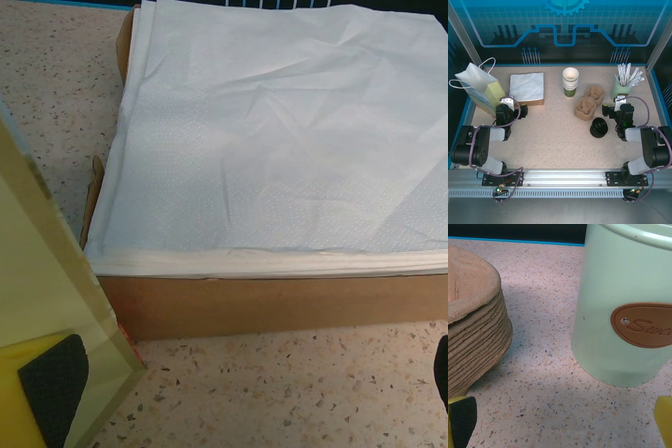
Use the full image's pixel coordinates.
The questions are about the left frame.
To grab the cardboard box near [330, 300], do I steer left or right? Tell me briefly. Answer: Right, no doubt.
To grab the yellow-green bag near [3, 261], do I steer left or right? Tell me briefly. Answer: Left, no doubt.
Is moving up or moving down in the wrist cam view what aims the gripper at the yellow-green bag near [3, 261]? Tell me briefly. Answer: Up.
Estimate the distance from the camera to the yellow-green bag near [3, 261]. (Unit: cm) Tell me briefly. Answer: Looks like 6.8 cm.
